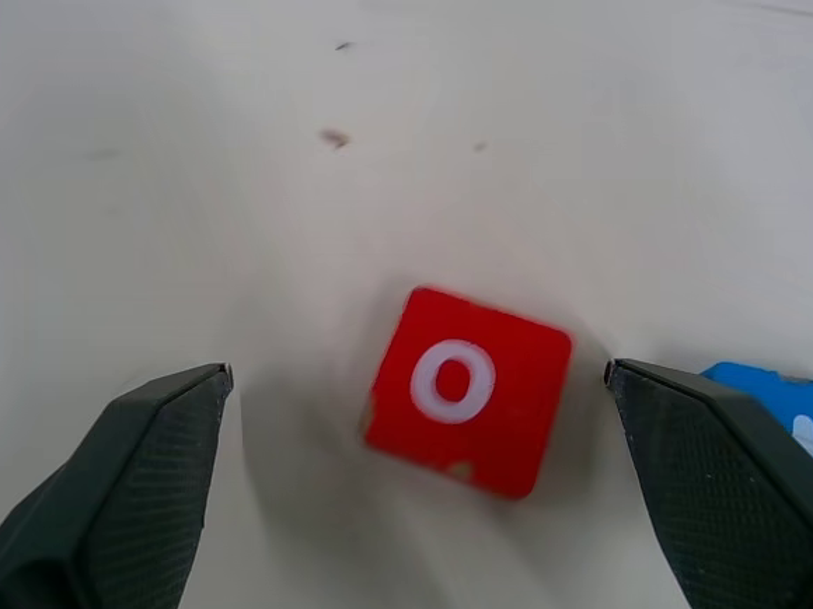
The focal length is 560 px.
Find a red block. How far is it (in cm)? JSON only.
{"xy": [466, 391], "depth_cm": 9.7}
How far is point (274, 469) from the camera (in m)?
0.102
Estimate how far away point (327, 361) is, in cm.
10.8
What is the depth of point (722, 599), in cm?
6.8
